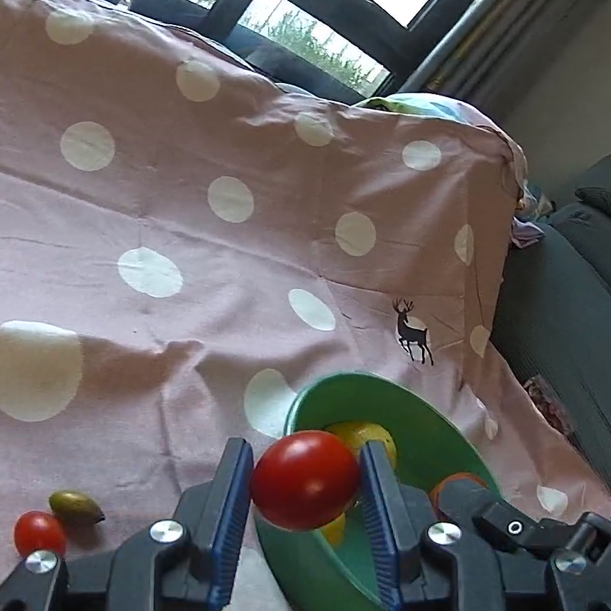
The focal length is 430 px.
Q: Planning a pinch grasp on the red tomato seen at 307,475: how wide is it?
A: 31 mm
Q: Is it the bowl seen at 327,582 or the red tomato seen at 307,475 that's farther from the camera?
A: the bowl
